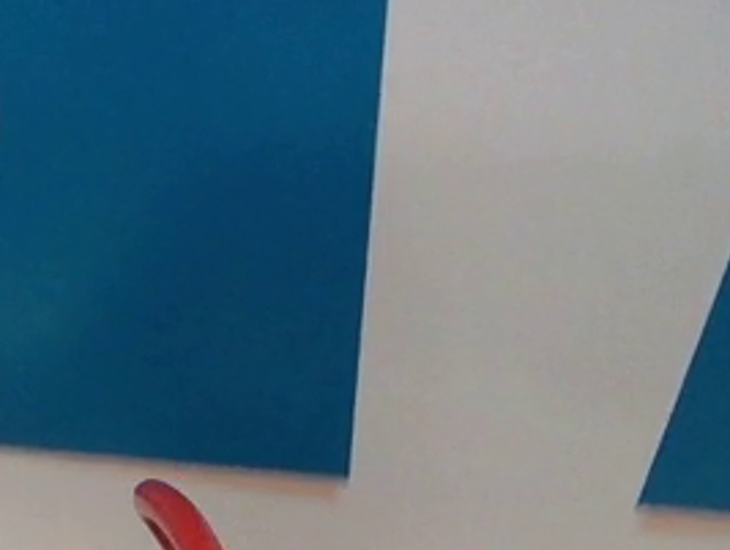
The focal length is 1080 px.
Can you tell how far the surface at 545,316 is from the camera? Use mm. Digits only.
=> 410
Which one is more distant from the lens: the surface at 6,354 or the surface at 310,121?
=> surface at 6,354
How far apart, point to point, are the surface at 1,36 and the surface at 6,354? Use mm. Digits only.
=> 153
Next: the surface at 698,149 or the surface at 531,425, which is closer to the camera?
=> surface at 698,149
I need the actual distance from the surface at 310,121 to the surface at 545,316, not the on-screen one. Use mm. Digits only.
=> 120
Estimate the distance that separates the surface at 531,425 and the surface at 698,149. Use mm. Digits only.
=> 143
